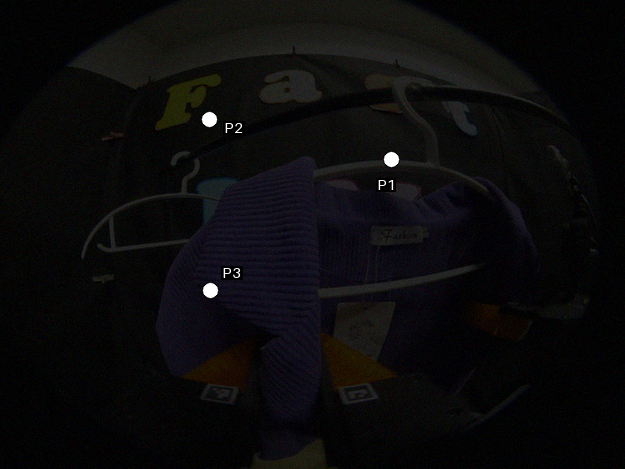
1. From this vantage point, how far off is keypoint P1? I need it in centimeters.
63.3
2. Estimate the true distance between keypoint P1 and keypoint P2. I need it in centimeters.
68.8
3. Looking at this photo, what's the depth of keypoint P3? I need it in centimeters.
7.3
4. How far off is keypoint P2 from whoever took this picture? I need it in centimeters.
61.0
